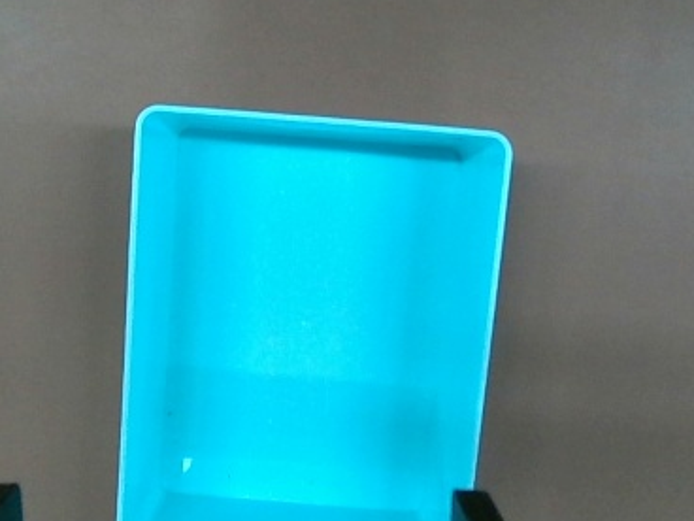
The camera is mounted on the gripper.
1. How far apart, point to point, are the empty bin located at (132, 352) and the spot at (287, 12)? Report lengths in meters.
about 0.278 m
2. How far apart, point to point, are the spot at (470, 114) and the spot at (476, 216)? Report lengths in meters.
about 0.094 m
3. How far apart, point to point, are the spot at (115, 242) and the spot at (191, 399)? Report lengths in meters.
about 0.141 m
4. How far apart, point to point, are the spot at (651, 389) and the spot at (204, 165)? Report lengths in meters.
about 0.401 m
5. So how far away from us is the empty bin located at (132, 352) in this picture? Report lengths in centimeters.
about 49.2 cm
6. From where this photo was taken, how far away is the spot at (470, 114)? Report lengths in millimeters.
about 569 mm
